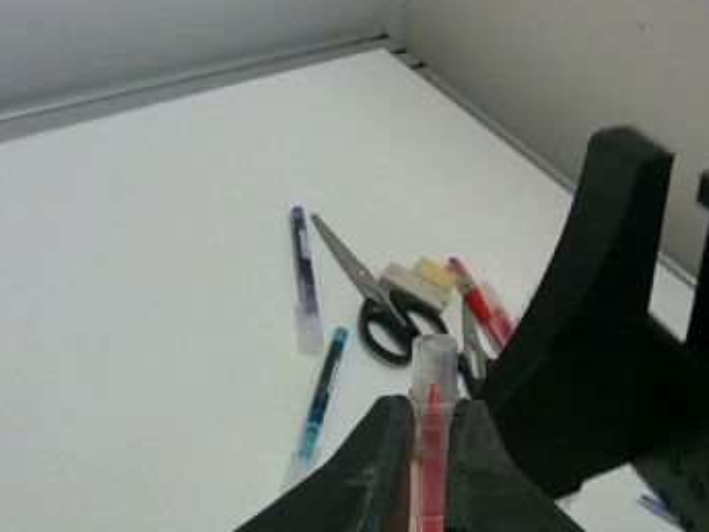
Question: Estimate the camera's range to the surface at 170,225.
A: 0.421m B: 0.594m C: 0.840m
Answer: B

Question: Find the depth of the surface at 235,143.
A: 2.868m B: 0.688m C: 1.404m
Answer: B

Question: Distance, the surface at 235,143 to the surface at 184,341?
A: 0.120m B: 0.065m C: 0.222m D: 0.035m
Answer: C

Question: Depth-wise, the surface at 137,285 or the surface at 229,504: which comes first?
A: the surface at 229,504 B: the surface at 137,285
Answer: A

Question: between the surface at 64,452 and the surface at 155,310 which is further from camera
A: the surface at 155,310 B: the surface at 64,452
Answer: A

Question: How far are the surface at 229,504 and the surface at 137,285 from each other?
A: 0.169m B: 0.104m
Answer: A

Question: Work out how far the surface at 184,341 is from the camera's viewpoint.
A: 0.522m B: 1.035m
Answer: A

